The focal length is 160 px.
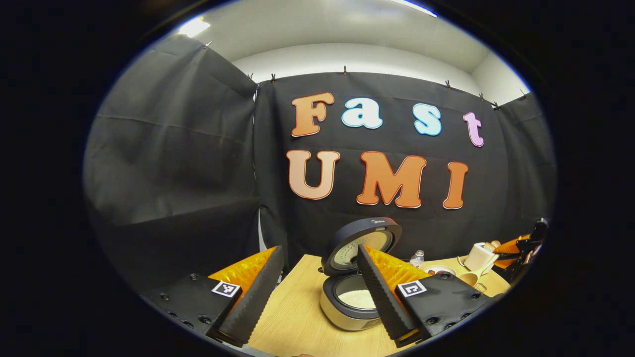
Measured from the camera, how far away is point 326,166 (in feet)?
2.813

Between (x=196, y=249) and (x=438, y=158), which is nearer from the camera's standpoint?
(x=196, y=249)

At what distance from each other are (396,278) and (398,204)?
0.786 metres

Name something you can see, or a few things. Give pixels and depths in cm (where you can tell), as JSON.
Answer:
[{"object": "chopstick holder", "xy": [479, 256]}, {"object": "rice cooker", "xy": [353, 298], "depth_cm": 40.3}]

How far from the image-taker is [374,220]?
363 mm

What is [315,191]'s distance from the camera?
890 mm

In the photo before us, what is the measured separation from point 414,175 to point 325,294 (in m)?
0.746

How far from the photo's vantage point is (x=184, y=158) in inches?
19.08

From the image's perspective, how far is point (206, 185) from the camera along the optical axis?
60.2 centimetres

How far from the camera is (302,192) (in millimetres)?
918

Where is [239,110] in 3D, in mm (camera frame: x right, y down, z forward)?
(-486, -496, 819)

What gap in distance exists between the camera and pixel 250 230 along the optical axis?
0.905m

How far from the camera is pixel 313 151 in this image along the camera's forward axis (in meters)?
0.880

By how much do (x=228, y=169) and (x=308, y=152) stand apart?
46.0 cm

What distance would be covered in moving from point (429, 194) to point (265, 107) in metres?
1.214

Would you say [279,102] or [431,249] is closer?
[431,249]

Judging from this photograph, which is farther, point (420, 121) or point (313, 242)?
point (313, 242)

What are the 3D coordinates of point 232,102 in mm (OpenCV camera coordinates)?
(-507, -532, 743)
